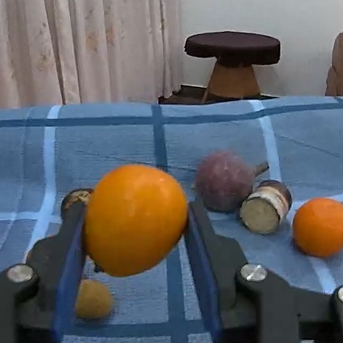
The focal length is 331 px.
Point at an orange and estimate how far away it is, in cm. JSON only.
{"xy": [136, 220], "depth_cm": 9.9}
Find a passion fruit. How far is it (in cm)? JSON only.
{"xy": [223, 188], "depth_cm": 24.3}
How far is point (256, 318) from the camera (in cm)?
6.1
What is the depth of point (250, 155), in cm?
29.2
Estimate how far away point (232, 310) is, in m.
0.067
